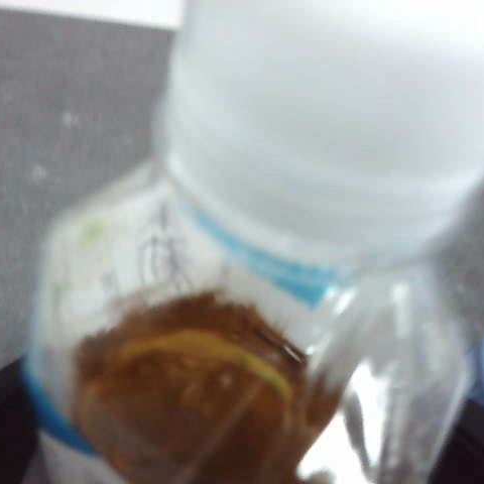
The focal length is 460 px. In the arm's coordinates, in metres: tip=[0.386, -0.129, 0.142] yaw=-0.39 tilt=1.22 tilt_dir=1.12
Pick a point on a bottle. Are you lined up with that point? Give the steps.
Bottle: pixel (209, 383)
Spot straight below the gripper: (189, 432)
Offset right in the image ≈ 0.009 m
Offset up in the image ≈ 0.025 m
Image right, in the arm's axes = (cos(yaw), sin(yaw)) = (cos(-0.39), sin(-0.39)) = (0.925, -0.380)
Image up, in the arm's axes = (-sin(yaw), cos(yaw)) = (0.380, 0.925)
Move = offset right × image right + offset up × image up = 0.009 × (0.925, -0.380) + 0.025 × (0.380, 0.925) = (0.018, 0.020) m
Goal = tip + move = (0.386, -0.129) + (0.018, 0.020) = (0.404, -0.109) m
Length of the move = √(0.018² + 0.020²) = 0.027 m
Lined up (within 0.02 m)? 0.027 ≥ 0.02, so no
